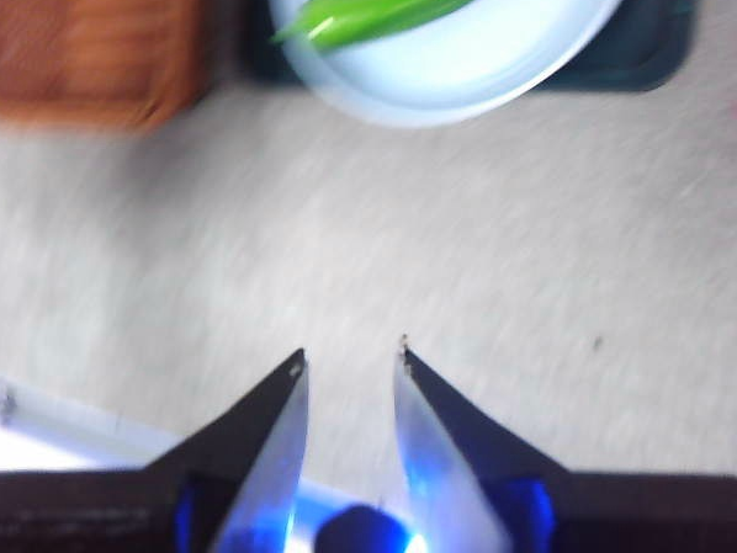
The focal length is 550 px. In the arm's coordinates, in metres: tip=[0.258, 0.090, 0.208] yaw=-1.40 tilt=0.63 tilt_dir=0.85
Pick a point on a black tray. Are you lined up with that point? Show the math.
Black tray: at (640, 48)
Where the gripper would land if lowered vertically: (496, 337)
Gap right in the image ~ 0.076 m
Gap up in the image ~ 0.146 m
Image right, in the arm's axes = (cos(yaw), sin(yaw)) = (cos(-1.40), sin(-1.40)) = (0.170, -0.985)
Image up, in the arm's axes = (-sin(yaw), cos(yaw)) = (0.985, 0.170)
Move = gap right * image right + gap up * image up = 0.076 * (0.170, -0.985) + 0.146 * (0.985, 0.170) = (0.157, -0.050) m
Target = tip + move = (0.258, 0.090) + (0.157, -0.050) = (0.415, 0.040) m
Length of the move = sqrt(0.157**2 + (-0.050)**2) = 0.165 m
Lined up (within 0.02 m)? 0.165 >= 0.02, so no
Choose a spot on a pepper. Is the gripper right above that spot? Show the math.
Pepper: at (380, 8)
Where the gripper would land if lowered vertically: (496, 337)
Gap right in the image ~ -0.049 m
Gap up in the image ~ 0.177 m
Image right, in the arm's axes = (cos(yaw), sin(yaw)) = (cos(-1.40), sin(-1.40)) = (0.170, -0.985)
Image up, in the arm's axes = (-sin(yaw), cos(yaw)) = (0.985, 0.170)
Move = gap right * image right + gap up * image up = -0.049 * (0.170, -0.985) + 0.177 * (0.985, 0.170) = (0.166, 0.078) m
Target = tip + move = (0.258, 0.090) + (0.166, 0.078) = (0.424, 0.168) m
Length of the move = sqrt(0.166**2 + 0.078**2) = 0.183 m
Lined up (within 0.02 m)? 0.183 >= 0.02, so no
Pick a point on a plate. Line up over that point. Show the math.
Plate: at (450, 69)
Where the gripper would land if lowered vertically: (496, 337)
Gap right in the image ~ -0.020 m
Gap up in the image ~ 0.152 m
Image right, in the arm's axes = (cos(yaw), sin(yaw)) = (cos(-1.40), sin(-1.40)) = (0.170, -0.985)
Image up, in the arm's axes = (-sin(yaw), cos(yaw)) = (0.985, 0.170)
Move = gap right * image right + gap up * image up = -0.020 * (0.170, -0.985) + 0.152 * (0.985, 0.170) = (0.146, 0.046) m
Target = tip + move = (0.258, 0.090) + (0.146, 0.046) = (0.404, 0.136) m
Length of the move = sqrt(0.146**2 + 0.046**2) = 0.153 m
Lined up before moving (within 0.02 m)? 0.153 >= 0.02, so no
